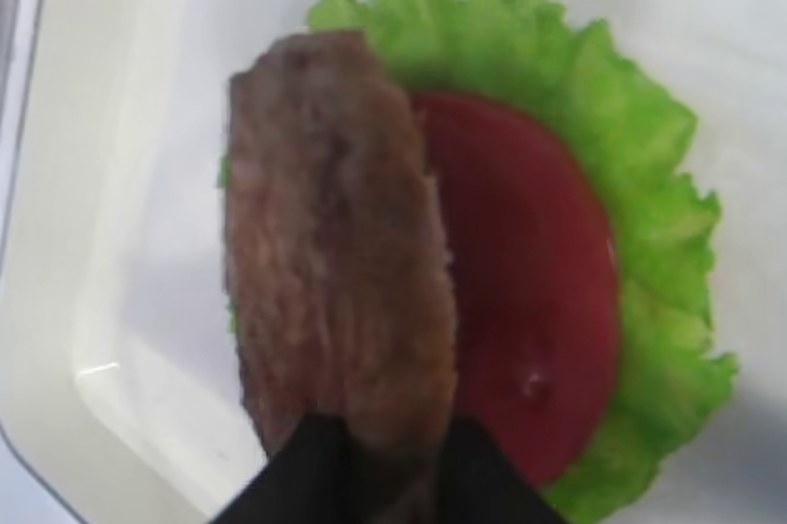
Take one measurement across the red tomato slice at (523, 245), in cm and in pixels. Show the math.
Actual size ≈ 6.8 cm
Opposite edges: (505, 106), (555, 478)
Size in the image = √((555 − 505)² + (478 − 106)²) = 375 px
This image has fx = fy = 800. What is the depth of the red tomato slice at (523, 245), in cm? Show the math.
Distance = focal length × actual size ÷ size in the image = 800 × 6.8 ÷ 375 = 14.5 cm
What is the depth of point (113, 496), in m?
0.243
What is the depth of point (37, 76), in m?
0.211
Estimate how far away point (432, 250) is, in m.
0.102
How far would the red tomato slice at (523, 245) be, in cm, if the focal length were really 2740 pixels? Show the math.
Distance = focal length × actual size ÷ size in the image = 2740 × 6.8 ÷ 375 = 49.7 cm
